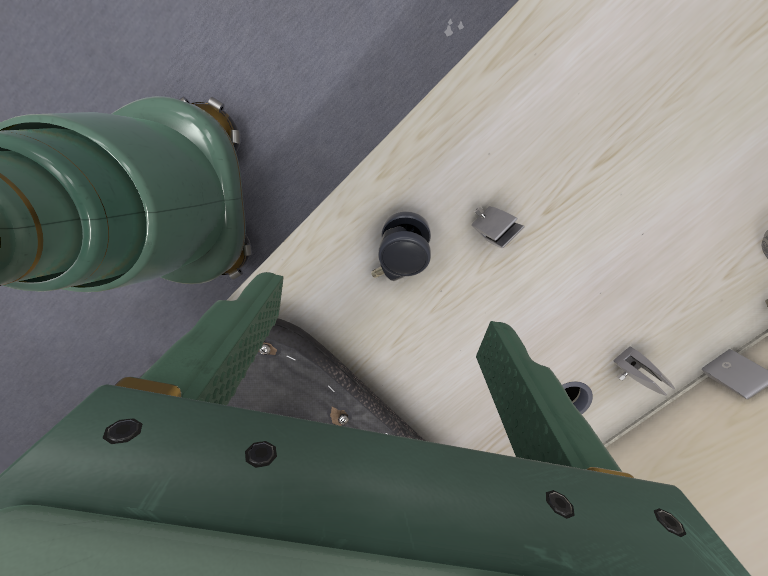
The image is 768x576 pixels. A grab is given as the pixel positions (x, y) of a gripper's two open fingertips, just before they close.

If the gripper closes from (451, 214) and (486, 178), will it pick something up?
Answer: No

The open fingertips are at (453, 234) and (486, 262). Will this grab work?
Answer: No

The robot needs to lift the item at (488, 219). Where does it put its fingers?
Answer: [[473, 242], [515, 203]]

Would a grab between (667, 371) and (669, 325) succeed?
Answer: No

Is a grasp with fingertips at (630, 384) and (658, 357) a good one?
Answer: Yes

